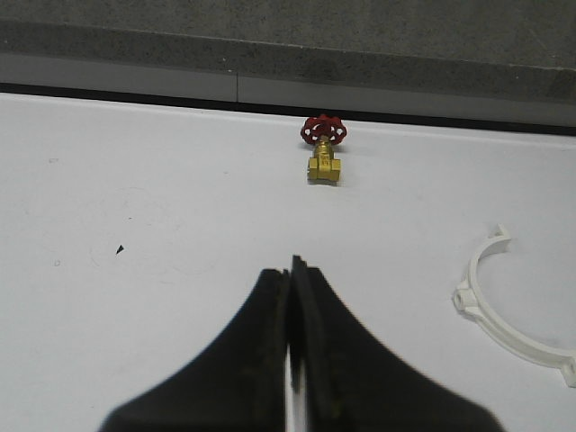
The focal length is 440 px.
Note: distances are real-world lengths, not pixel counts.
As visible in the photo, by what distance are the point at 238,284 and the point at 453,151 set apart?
31.6 cm

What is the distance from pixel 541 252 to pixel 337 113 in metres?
0.283

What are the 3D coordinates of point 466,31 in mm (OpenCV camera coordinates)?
(221, -205, 553)

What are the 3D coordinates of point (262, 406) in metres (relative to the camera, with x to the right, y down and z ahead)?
(-0.004, 0.029, 0.061)

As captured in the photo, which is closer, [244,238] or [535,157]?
[244,238]

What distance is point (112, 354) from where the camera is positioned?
1.091ft

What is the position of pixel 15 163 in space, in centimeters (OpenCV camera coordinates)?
(-28.6, -3.4, 46.6)

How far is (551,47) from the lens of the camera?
0.536m

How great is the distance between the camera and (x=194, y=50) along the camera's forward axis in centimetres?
50.7

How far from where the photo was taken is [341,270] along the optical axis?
402 mm

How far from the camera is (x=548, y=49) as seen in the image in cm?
53.2

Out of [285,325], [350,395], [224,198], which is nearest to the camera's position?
[350,395]

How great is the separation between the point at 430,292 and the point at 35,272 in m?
0.341

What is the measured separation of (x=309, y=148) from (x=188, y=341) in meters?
0.268

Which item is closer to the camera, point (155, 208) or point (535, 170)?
point (155, 208)

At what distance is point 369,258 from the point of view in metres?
0.414

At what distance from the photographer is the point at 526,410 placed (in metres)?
0.325

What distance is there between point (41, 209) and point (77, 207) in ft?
0.106

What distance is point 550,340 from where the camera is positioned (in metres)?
0.367

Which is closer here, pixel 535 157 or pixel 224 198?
pixel 224 198

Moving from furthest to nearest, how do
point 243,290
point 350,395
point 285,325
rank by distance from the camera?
point 243,290
point 285,325
point 350,395

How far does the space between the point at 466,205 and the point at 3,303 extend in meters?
0.441

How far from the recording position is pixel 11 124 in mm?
511
